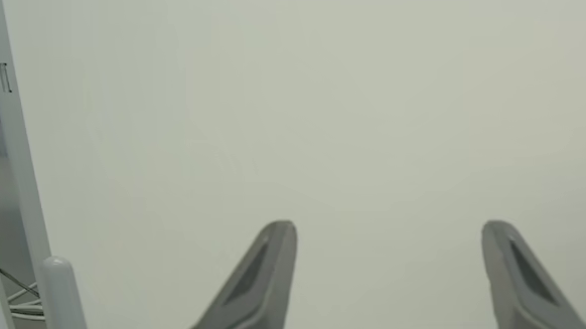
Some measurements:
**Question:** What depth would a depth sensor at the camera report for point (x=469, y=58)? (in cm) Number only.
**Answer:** 64

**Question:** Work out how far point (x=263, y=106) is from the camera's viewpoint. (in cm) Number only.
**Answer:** 68

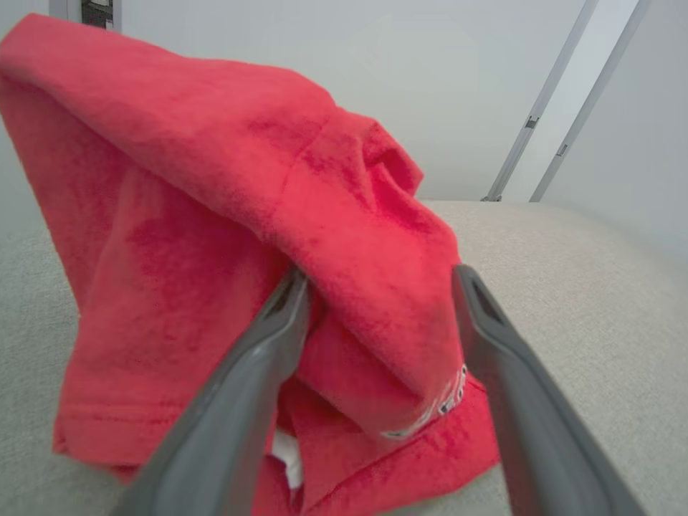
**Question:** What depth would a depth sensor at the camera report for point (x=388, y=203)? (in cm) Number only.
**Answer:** 13

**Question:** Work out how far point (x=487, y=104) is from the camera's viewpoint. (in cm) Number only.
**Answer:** 90

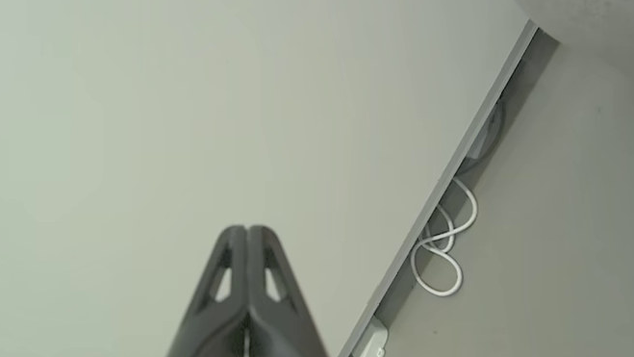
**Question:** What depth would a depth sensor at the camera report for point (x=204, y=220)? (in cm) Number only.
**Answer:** 77

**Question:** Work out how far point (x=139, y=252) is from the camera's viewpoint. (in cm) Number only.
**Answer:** 78

